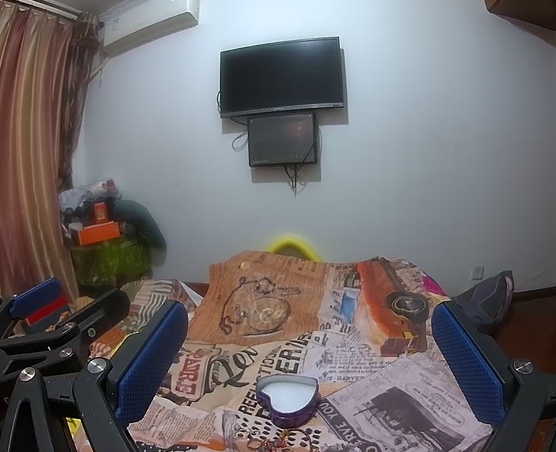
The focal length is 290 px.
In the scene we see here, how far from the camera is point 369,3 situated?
1328mm

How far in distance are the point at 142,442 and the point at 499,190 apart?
1962 mm

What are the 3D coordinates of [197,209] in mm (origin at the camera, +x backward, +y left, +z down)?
(-1823, 519, -104)

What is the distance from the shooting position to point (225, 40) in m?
1.57

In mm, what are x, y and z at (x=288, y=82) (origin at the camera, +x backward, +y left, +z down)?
(-1481, -46, -804)

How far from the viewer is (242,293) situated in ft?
2.87

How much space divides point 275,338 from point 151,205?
1.53 meters

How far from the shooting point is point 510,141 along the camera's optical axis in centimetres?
129.6

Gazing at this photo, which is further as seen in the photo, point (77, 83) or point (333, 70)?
point (77, 83)

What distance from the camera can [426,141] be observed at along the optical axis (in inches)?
56.61

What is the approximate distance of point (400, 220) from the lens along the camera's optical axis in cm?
156.7

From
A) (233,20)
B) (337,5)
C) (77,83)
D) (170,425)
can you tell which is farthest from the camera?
(77,83)

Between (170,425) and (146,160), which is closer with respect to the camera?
(170,425)

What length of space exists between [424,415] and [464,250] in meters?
1.52

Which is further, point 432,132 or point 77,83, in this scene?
point 77,83

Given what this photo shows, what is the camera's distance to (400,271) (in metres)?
0.92

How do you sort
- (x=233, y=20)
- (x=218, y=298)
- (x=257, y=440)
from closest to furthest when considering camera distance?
(x=257, y=440) < (x=218, y=298) < (x=233, y=20)

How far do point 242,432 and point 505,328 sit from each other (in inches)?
69.58

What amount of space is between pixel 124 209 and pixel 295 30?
1.52m

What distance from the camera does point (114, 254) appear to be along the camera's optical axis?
1579 millimetres

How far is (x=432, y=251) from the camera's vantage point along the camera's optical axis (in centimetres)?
155.9

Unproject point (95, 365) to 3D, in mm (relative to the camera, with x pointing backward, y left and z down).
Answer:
(-70, 58, 43)

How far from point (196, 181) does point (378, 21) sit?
152.6cm
